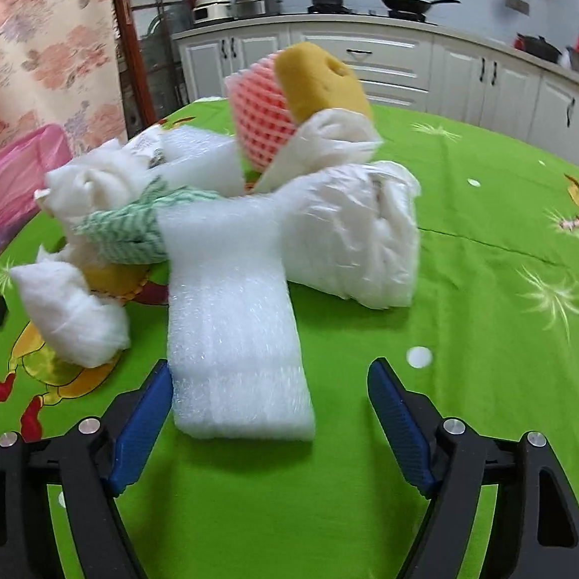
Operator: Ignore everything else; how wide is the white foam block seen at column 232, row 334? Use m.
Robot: 0.051m, roughly.
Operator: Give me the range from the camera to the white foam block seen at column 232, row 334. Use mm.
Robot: 117mm, roughly.
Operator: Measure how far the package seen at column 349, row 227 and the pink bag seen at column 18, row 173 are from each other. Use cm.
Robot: They're about 35.8cm apart.
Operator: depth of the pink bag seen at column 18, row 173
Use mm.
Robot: It's about 245mm away.
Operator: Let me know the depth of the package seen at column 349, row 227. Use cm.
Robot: Depth: 12.8cm.
